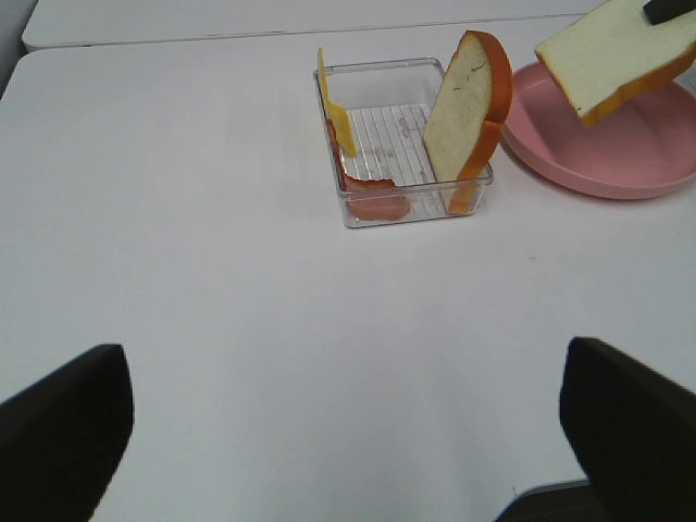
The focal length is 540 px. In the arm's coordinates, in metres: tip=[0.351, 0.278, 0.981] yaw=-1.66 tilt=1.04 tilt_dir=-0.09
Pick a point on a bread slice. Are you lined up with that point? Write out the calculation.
Bread slice: pixel (607, 59)
Where the gripper would land if lowered vertically: below the image
Offset right in the image ≈ 0.226 m
Offset up in the image ≈ 0.351 m
Image right, in the arm's axes = (cos(yaw), sin(yaw)) = (cos(-1.66), sin(-1.66)) = (-0.089, -0.996)
Image up, in the arm's axes = (-sin(yaw), cos(yaw)) = (0.996, -0.089)
Move = offset right · image right + offset up · image up = 0.226 · (-0.089, -0.996) + 0.351 · (0.996, -0.089) = (0.329, -0.256) m
New position = tip + move = (0.351, 0.278) + (0.329, -0.256) = (0.680, 0.022) m
Distance to move = √(0.329² + (-0.256)²) = 0.417 m
Lined up (within 0.02 m)? 0.417 ≥ 0.02, so no
